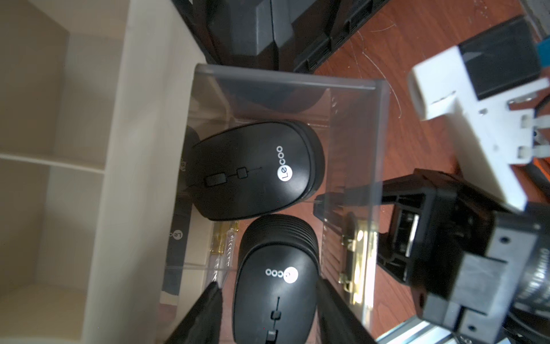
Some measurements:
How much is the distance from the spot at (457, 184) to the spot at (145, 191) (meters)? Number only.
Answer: 0.175
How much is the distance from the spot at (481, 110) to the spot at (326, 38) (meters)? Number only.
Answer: 0.154
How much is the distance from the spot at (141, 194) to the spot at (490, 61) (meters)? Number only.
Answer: 0.177
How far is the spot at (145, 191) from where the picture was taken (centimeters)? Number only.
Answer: 7.3
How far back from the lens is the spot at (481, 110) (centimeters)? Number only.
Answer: 10.2
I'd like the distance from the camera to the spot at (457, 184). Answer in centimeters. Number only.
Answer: 12.3
